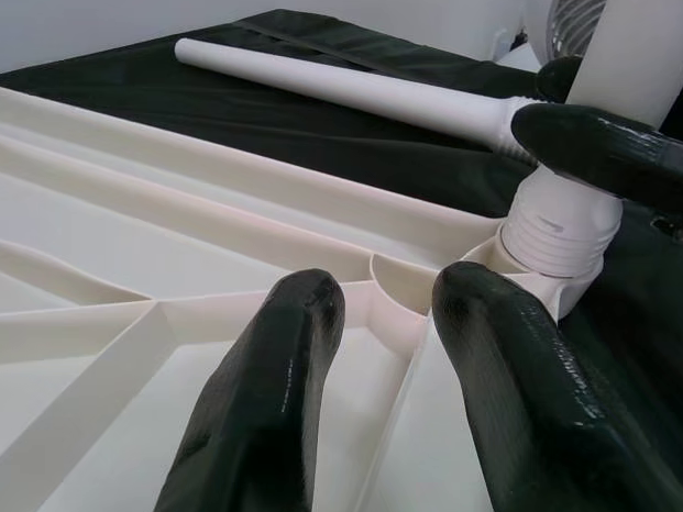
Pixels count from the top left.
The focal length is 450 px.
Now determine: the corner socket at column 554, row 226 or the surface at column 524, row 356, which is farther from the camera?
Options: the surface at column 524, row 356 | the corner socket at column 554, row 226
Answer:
the corner socket at column 554, row 226
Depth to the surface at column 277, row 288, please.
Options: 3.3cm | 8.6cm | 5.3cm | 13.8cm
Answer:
8.6cm
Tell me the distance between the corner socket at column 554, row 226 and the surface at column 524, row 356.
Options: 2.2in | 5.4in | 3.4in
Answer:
5.4in
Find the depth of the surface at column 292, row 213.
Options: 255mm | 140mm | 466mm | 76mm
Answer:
255mm
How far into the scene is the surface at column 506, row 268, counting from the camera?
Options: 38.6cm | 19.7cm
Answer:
19.7cm
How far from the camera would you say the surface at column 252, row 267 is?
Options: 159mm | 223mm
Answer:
223mm
